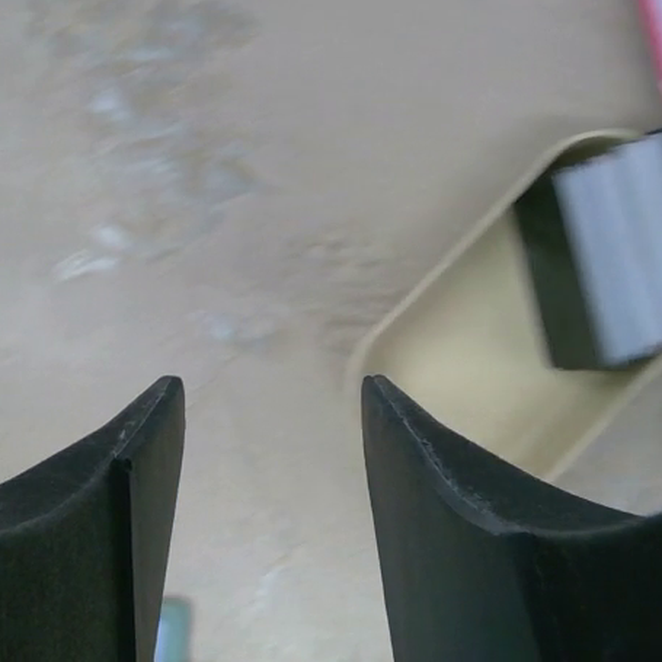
Distance from the claw tips to the tan tray @ (457, 345) is estimated at 196 mm.
